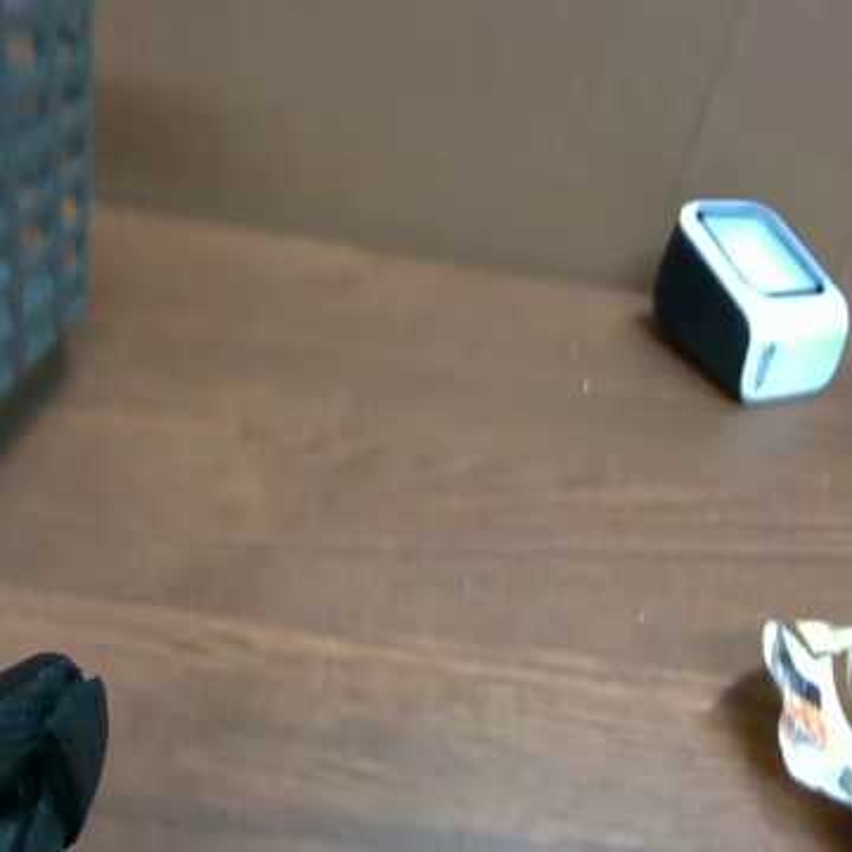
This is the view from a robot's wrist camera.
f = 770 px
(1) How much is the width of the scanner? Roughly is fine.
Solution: 14 cm
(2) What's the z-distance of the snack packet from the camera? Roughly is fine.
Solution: 27 cm
